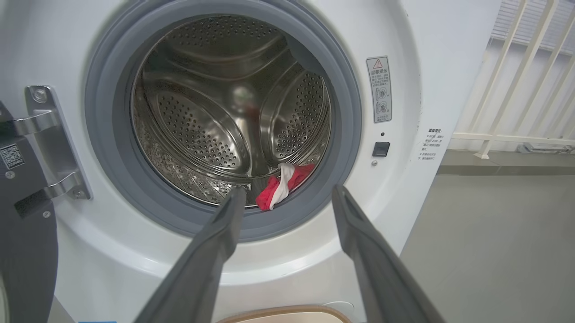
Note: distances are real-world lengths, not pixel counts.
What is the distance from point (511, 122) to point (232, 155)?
1.826 meters

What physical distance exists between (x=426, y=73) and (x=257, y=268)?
1.284ft

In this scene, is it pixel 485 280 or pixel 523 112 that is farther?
pixel 523 112

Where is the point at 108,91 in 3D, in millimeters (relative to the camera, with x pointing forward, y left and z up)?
(228, 197, 90)

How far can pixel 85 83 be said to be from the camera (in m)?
0.223

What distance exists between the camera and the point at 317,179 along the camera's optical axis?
0.363m

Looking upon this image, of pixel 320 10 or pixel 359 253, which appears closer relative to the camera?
pixel 359 253

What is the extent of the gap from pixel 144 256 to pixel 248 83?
462 mm

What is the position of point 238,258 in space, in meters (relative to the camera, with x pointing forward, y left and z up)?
(0.377, 0.087, -0.148)

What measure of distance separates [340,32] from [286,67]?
353 mm

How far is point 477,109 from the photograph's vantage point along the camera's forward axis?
1.363 m

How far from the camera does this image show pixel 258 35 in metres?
0.527

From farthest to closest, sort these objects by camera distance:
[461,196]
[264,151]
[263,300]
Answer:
[461,196], [264,151], [263,300]

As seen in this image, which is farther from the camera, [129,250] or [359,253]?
[129,250]

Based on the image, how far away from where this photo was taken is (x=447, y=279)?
0.692 metres

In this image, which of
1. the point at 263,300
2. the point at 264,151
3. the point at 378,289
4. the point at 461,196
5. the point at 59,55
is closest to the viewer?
the point at 378,289

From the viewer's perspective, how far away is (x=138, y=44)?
0.702 feet

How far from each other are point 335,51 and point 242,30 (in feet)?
1.237

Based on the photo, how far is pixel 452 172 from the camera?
137.4 centimetres

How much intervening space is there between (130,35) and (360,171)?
1.064 feet

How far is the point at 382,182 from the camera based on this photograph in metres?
0.348

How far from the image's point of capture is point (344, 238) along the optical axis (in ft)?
0.283

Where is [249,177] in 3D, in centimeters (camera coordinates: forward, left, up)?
(71.1, 12.6, -1.3)
